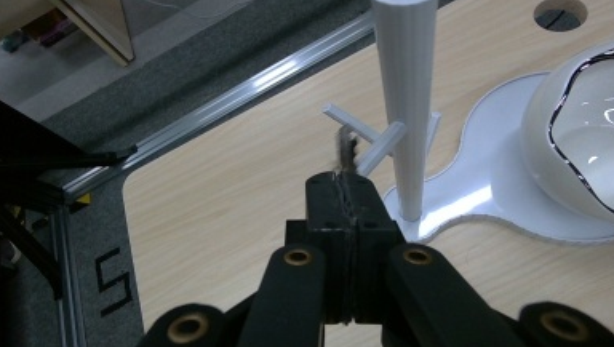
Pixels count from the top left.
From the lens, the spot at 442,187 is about 32.6 cm away.
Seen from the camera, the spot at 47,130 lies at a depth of 113.4 cm.
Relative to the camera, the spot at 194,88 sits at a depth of 142.0 cm.
